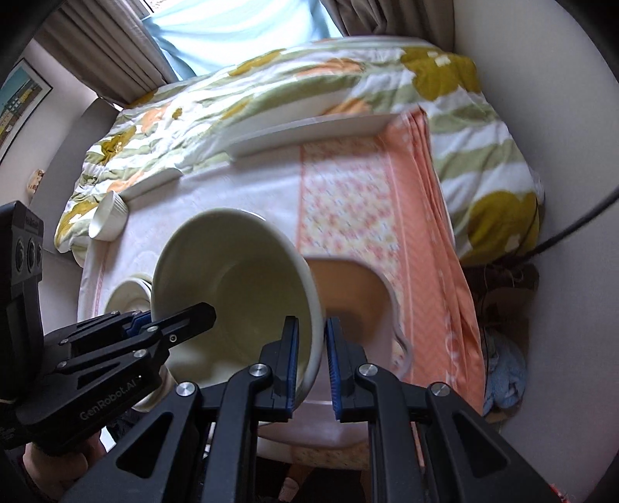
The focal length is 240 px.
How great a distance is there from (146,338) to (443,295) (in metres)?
0.23

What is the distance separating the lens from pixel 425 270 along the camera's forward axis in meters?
0.21

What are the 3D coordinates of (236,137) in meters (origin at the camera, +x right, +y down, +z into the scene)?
(-0.209, -0.361, 0.591)

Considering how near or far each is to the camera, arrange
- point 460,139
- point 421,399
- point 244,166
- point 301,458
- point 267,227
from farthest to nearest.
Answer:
1. point 460,139
2. point 244,166
3. point 301,458
4. point 267,227
5. point 421,399

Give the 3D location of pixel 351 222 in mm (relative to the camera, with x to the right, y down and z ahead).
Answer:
(45, -44, 251)

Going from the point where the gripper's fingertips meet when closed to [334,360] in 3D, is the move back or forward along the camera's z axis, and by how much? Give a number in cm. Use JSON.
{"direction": "back", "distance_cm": 4.8}

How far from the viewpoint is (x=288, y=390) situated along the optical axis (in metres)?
0.07

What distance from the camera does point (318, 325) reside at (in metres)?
0.09

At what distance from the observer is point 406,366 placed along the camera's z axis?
13.9 centimetres

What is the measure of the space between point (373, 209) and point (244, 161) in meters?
0.20

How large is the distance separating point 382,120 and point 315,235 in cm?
17.4

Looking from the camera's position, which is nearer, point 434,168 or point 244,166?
point 434,168

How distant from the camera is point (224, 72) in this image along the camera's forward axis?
2.759 ft

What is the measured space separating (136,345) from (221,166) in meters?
0.31

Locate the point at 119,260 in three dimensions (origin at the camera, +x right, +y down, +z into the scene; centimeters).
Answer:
(-37.4, -0.5, 35.6)

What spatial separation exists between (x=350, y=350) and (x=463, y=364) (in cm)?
14.5

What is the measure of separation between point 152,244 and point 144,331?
0.985ft

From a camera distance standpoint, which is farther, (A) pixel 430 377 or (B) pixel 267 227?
(A) pixel 430 377

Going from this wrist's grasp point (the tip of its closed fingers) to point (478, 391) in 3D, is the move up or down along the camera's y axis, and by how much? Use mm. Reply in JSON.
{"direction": "down", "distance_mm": 74}

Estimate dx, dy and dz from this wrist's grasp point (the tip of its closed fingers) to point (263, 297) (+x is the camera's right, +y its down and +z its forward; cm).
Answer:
(-3.0, -1.5, 1.6)

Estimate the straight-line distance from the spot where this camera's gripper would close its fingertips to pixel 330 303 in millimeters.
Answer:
89

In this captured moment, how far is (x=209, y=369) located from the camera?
13.0 cm

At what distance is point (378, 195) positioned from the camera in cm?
25.3

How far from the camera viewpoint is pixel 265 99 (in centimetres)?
53.8

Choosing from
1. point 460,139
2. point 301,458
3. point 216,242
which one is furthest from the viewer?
point 460,139

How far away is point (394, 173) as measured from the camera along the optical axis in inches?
10.10

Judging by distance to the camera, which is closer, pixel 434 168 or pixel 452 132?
pixel 434 168
